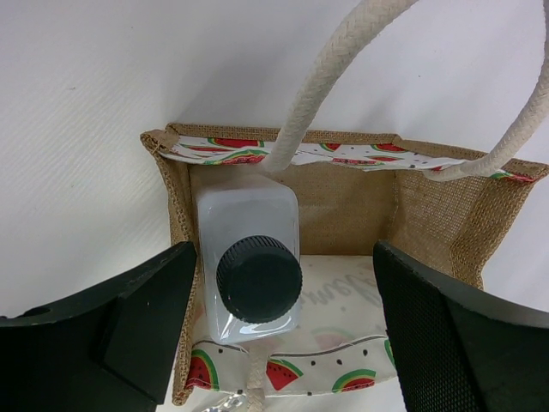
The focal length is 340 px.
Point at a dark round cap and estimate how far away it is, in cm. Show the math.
Position in the image: (260, 279)
Opposite edges: (228, 249), (288, 310)
Span in the image = sqrt((288 - 228)**2 + (310 - 249)**2) = 86 px
Actual span ~ 3.5 cm
Depth = focal length * actual span / span in the image = 340 * 3.5 / 86 = 13.8 cm
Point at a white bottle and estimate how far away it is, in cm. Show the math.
Position in the image: (246, 212)
Opposite edges: (201, 256), (299, 245)
Span in the image = sqrt((299 - 201)**2 + (256 - 245)**2) = 99 px
Actual span ~ 4.4 cm
Depth = focal length * actual span / span in the image = 340 * 4.4 / 99 = 15.1 cm
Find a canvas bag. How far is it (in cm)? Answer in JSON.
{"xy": [447, 215], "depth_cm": 23.3}
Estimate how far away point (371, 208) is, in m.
0.33
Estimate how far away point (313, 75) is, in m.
0.10
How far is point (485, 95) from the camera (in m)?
0.35
